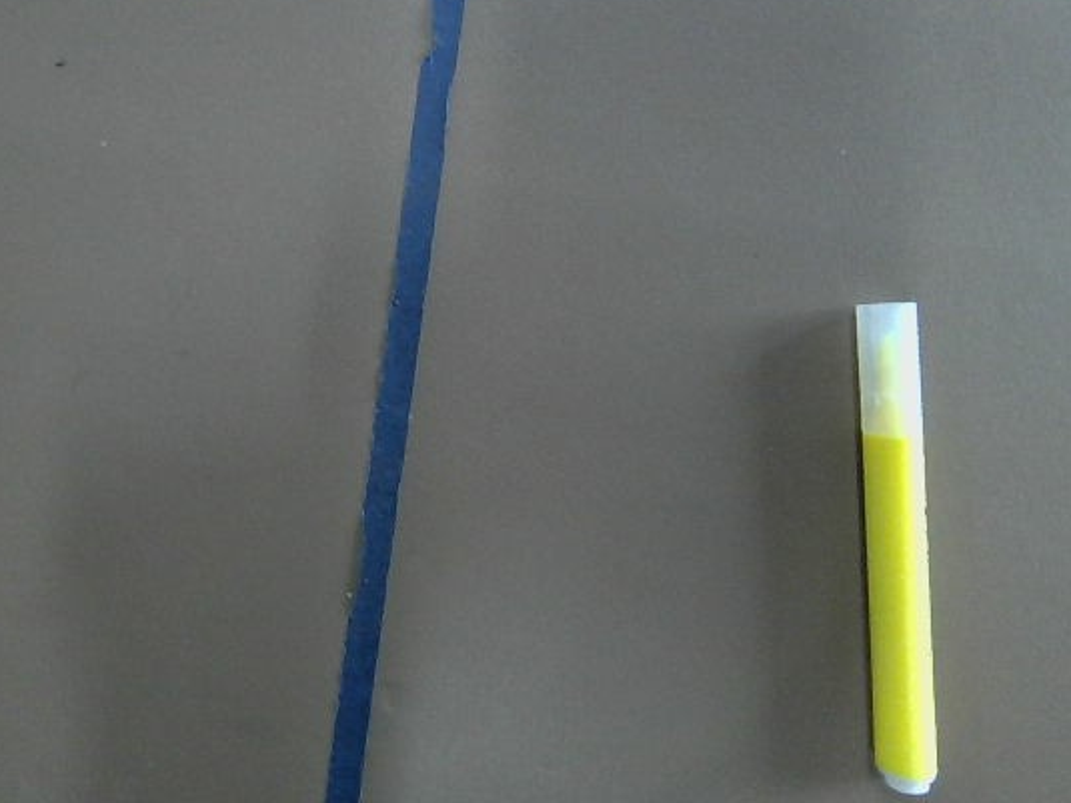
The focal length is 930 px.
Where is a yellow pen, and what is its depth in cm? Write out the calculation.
Pixel: (895, 551)
Edges: (863, 551), (927, 548)
Span in pixels = √((927 - 863)² + (551 - 548)²) = 64 px
Real span ≈ 1.7 cm
Depth = focal length · real span / span in pixels = 930 · 1.7 / 64 = 24.7 cm
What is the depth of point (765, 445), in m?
0.263
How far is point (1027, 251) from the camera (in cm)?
25.9
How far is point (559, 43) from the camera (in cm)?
26.5
